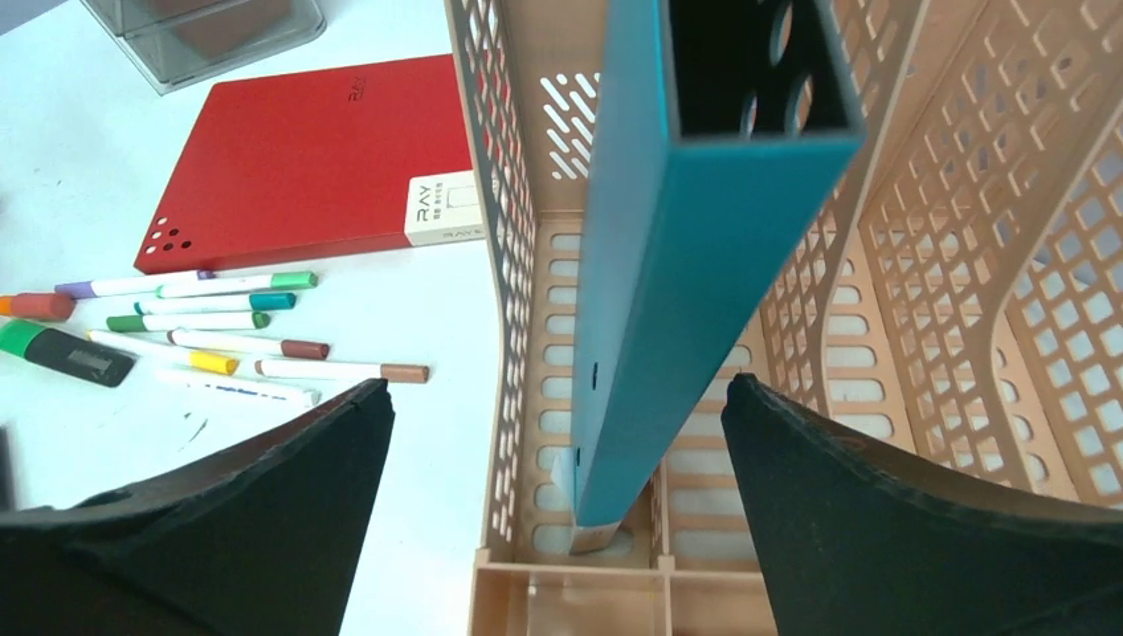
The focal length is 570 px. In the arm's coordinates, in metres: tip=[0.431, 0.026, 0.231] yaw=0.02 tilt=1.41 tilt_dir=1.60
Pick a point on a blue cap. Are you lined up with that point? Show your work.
Blue cap: at (262, 301)
Where the gripper would land if lowered vertically: (586, 536)
Gap right in the image ≈ -0.236 m
Gap up in the image ≈ 0.169 m
Image right, in the arm's axes = (cos(yaw), sin(yaw)) = (cos(0.02), sin(0.02)) = (1.000, 0.020)
Image up, in the arm's axes = (-sin(yaw), cos(yaw)) = (-0.020, 1.000)
Move = gap right × image right + gap up × image up = -0.236 × (1.000, 0.020) + 0.169 × (-0.020, 1.000) = (-0.239, 0.164) m
Target = tip + move = (0.431, 0.026) + (-0.239, 0.164) = (0.192, 0.190) m
Distance to move = √((-0.239)² + 0.164²) = 0.290 m
Lined up (within 0.02 m)? 0.290 ≥ 0.02, so no
